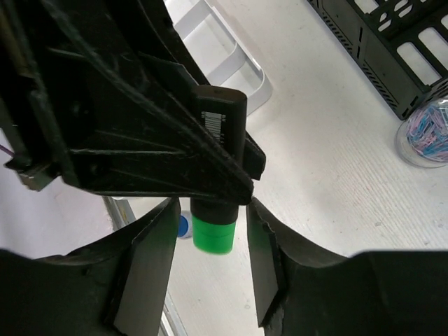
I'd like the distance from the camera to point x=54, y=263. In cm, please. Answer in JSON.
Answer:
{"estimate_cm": 4.4}
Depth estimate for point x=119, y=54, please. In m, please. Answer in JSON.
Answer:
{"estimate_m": 0.092}
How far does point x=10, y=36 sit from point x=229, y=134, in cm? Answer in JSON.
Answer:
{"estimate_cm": 8.3}
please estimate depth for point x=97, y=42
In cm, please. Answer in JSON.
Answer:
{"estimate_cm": 8.6}
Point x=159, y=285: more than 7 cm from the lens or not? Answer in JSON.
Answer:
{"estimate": true}
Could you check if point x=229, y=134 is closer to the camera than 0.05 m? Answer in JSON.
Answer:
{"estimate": false}
